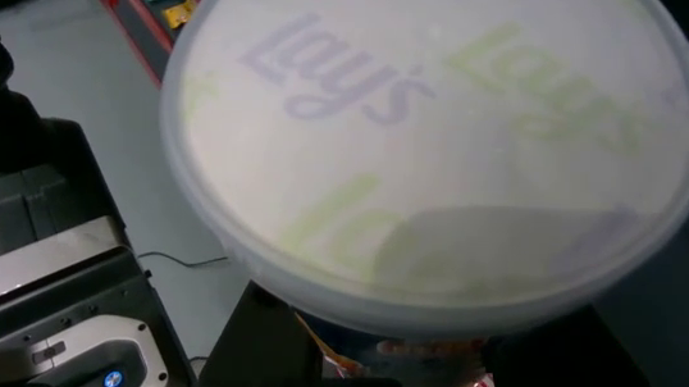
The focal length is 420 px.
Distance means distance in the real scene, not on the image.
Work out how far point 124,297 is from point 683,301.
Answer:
I get 0.52 metres.
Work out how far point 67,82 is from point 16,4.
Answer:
I get 0.73 metres.
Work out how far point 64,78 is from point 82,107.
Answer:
I get 0.22 metres.
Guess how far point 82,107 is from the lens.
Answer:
1.81 metres.
